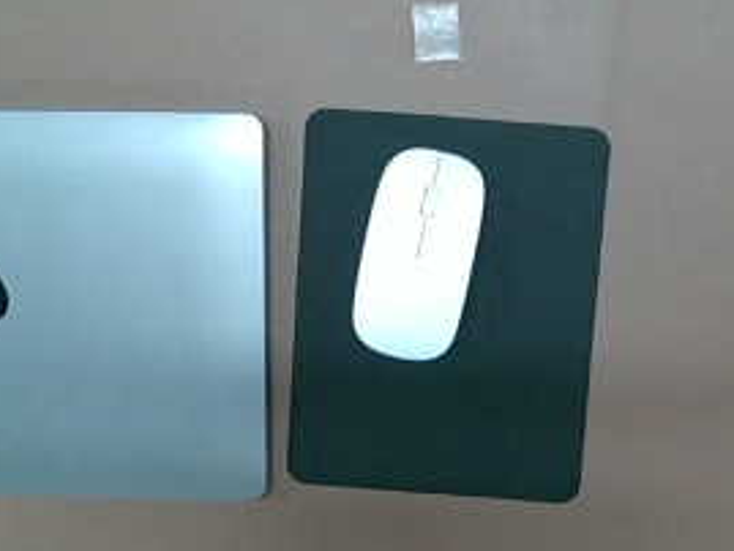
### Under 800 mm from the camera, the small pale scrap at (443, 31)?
yes

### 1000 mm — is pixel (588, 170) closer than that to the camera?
yes

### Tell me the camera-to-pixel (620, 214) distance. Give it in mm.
around 560 mm

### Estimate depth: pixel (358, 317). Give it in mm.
around 580 mm

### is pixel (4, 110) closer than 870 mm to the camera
yes

